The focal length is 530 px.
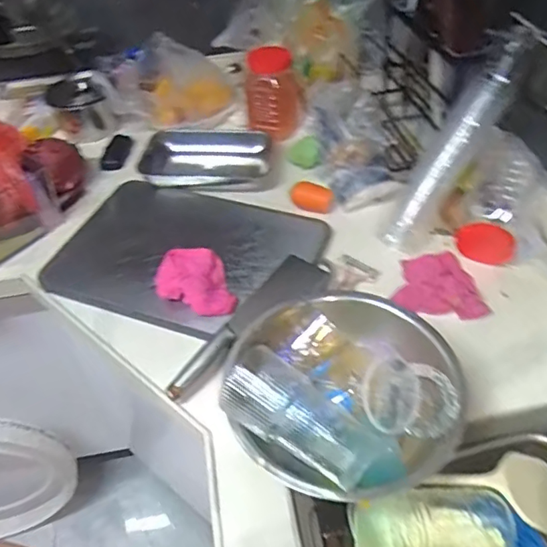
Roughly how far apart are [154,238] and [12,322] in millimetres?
356

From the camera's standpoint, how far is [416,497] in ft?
2.046

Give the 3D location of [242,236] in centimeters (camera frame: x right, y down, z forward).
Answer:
(-5.4, -6.6, 93.0)

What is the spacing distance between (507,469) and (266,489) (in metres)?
0.287

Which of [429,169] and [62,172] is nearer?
[429,169]

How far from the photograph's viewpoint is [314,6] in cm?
114.3

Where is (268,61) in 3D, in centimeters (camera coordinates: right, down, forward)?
(-1.1, -44.2, 111.0)

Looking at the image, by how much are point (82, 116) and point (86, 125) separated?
0.029 metres

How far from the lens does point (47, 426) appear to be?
4.338ft

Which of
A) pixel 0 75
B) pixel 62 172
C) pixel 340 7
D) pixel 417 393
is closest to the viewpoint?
pixel 417 393

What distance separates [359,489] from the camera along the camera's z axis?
0.556 m

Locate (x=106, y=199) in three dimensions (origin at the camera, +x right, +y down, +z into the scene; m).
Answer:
(-0.329, -0.147, 1.042)

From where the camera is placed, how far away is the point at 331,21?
3.838 ft

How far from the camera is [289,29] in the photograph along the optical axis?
3.807 ft

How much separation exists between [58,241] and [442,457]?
731mm

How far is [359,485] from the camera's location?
557 mm

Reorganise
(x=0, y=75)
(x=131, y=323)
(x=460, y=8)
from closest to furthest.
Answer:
(x=131, y=323)
(x=460, y=8)
(x=0, y=75)

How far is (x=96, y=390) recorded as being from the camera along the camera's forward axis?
4.247ft

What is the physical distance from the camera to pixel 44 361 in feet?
3.800

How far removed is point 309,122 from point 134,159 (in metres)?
0.387

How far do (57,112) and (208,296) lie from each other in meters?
0.678

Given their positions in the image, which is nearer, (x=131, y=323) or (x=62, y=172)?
(x=131, y=323)

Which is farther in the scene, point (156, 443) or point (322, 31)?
point (156, 443)
